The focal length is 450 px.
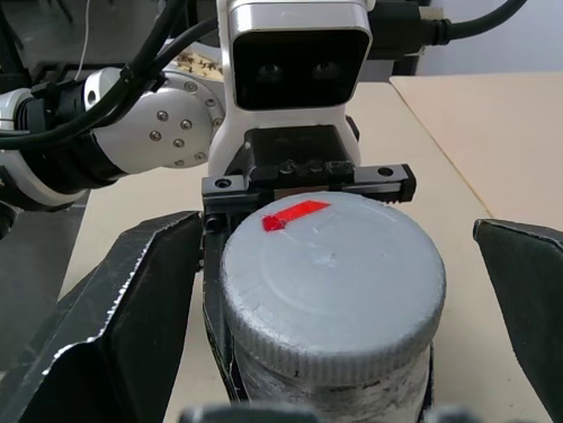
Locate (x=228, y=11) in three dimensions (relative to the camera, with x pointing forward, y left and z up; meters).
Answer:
(0.125, 0.015, 0.057)

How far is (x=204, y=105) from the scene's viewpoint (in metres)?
0.23

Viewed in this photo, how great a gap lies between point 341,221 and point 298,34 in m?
0.06

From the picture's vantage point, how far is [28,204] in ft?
0.87

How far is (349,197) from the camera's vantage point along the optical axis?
107 mm

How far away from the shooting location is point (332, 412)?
0.268ft

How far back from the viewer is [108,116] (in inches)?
7.12

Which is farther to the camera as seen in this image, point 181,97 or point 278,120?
point 181,97

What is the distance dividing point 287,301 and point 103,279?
0.03m

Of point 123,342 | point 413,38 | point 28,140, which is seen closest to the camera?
point 123,342

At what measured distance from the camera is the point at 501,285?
8.9cm

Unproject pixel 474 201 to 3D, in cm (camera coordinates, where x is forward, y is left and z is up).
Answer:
(44.5, -19.6, 1.0)

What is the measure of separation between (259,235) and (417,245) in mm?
34

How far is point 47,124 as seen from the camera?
234mm

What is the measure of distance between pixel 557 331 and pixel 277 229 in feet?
0.18

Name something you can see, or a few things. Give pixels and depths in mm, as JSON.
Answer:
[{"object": "lid", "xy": [332, 285], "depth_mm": 85}]

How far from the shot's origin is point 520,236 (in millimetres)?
84

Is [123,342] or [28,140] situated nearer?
[123,342]
